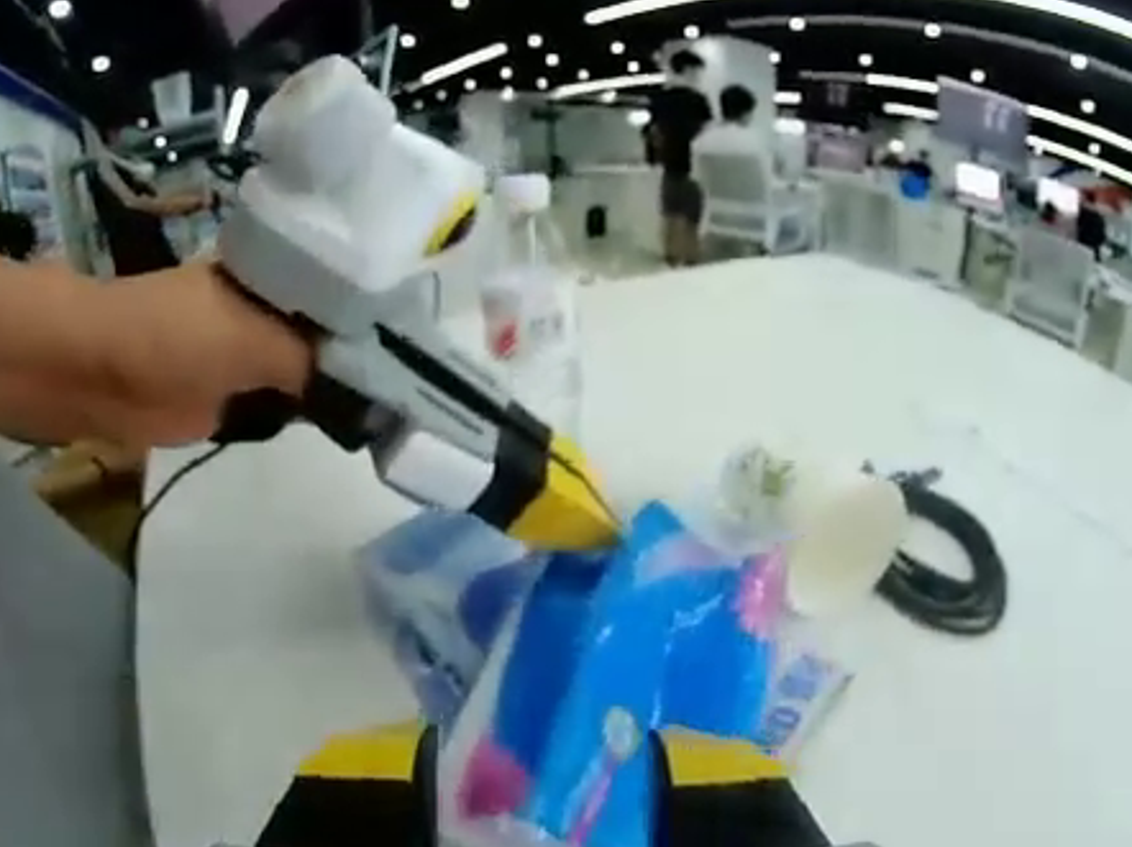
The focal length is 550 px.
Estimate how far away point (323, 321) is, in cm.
14.1
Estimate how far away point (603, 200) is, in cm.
441.5
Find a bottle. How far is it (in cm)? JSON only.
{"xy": [528, 298], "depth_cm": 30.1}
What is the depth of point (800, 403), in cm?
40.1
